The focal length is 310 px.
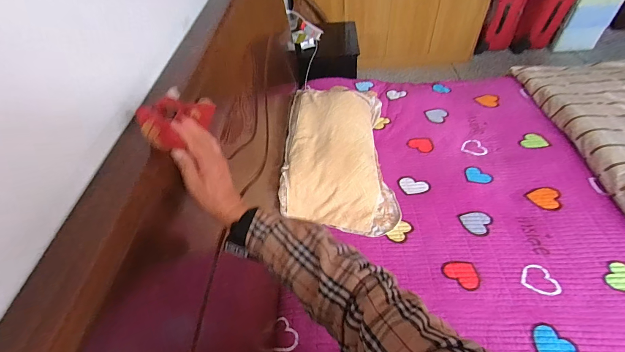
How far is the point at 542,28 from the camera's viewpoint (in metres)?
1.997

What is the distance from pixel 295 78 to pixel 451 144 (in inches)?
32.02

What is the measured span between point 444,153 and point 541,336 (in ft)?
2.143

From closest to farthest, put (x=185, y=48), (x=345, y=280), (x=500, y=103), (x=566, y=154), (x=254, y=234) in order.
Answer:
1. (x=345, y=280)
2. (x=254, y=234)
3. (x=185, y=48)
4. (x=566, y=154)
5. (x=500, y=103)

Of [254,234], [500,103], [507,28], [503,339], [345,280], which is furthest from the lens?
[507,28]

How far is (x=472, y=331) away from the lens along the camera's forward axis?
761mm

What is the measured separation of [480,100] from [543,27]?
1141mm

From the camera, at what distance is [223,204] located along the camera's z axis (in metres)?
0.434

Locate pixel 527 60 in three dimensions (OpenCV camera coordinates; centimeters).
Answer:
(152.0, -81.8, 218.6)

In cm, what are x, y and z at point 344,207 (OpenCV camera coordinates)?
(10.6, 10.2, 101.7)

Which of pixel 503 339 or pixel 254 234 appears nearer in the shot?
pixel 254 234

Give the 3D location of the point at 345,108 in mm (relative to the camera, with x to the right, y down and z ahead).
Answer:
(125, -258, 1181)

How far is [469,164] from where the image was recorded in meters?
1.146

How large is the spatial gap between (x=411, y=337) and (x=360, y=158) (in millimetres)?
796

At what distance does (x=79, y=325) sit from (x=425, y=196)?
3.362ft

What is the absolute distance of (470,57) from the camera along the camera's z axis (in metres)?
2.212

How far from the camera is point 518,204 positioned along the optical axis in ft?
3.276

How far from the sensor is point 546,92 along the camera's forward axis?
1265mm

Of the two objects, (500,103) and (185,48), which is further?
(500,103)

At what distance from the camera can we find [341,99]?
3.986 ft

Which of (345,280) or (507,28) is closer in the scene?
(345,280)

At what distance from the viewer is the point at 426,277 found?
0.853 meters

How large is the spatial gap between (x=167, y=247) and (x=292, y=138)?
0.670 meters
